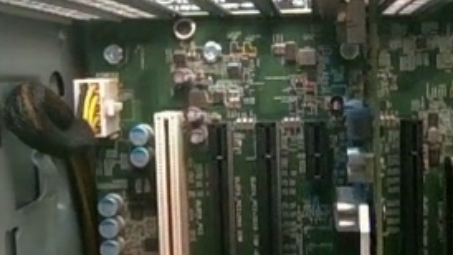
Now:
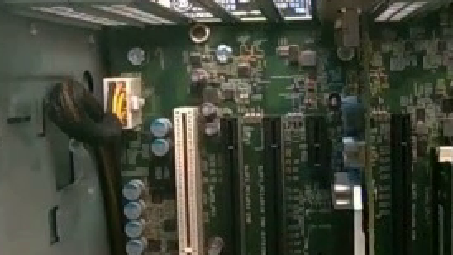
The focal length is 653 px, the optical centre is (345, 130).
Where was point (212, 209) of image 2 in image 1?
[199, 226]
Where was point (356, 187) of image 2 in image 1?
[362, 205]
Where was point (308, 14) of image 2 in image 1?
[306, 6]
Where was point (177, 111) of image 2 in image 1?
[159, 117]
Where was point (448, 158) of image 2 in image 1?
out of view
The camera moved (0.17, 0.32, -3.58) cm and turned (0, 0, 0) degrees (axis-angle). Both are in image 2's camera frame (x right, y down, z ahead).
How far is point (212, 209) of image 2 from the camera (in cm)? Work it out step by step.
Same point in image 1: (199, 226)
Lens distortion: small
Without the rotation = (199, 226) rotated by (0, 0, 0) degrees = (199, 226)
Parallax in y = 226 - 209 = 17 px
Pixels from centre = 226 - 130 = 96 px
Depth = (focal length · move down - pixels from centre · move ahead) / parallax = (653 · 0.32 - 96 · (-3.58)) / 17 = (208.96 - (-343.68)) / 17 = 552.64 / 17 = 32.5 cm
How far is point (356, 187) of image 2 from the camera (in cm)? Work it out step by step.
Same point in image 1: (362, 205)
Lens distortion: small
Without the rotation = (362, 205) rotated by (0, 0, 0) degrees = (362, 205)
Parallax in y = 205 - 187 = 18 px
Pixels from centre = 205 - 130 = 75 px
Depth = (focal length · move down - pixels from centre · move ahead) / parallax = (653 · 0.32 - 75 · (-3.58)) / 18 = (208.96 - (-268.5)) / 18 = 477.46 / 18 = 26.5 cm
